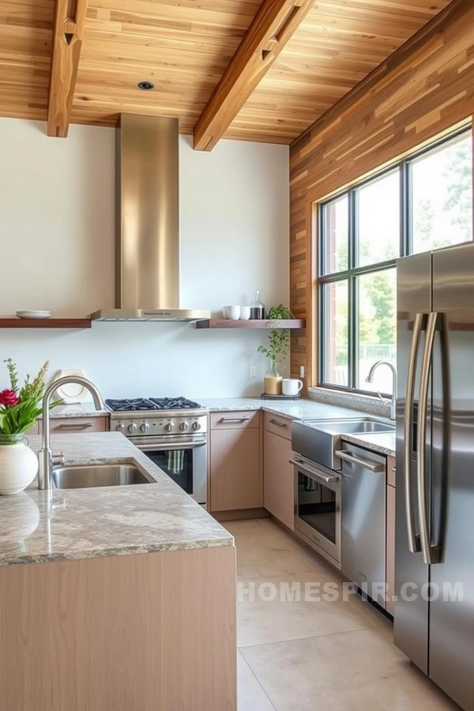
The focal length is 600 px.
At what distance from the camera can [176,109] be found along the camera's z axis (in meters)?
4.56

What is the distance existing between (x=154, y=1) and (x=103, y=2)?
0.26m

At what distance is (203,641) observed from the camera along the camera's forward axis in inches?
59.2

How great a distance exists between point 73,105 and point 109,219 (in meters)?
0.87

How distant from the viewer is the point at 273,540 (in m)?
4.14

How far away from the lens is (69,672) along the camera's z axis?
1412 millimetres

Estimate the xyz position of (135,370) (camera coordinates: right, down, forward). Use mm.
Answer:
(-829, 126, 4938)

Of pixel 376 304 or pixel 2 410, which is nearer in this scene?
pixel 2 410

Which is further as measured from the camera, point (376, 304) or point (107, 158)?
point (107, 158)

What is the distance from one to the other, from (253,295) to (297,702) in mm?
3425

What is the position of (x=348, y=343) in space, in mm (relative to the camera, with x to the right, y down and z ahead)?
(822, -90, 4445)

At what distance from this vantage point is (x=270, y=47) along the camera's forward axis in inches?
127

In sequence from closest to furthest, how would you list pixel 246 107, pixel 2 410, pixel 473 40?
pixel 2 410
pixel 473 40
pixel 246 107

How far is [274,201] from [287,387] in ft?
5.39

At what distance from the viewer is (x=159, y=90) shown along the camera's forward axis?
420 centimetres

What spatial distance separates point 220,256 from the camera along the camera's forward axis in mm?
5141

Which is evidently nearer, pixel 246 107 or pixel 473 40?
pixel 473 40

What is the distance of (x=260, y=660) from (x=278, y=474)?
1.76 metres

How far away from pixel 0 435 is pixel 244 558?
2.31m

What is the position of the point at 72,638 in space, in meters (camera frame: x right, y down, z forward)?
(-0.39, 0.66, 1.42)

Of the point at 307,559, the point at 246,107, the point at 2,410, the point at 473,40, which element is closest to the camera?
the point at 2,410

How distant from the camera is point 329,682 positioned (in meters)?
2.44

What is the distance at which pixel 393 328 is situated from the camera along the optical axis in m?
3.86
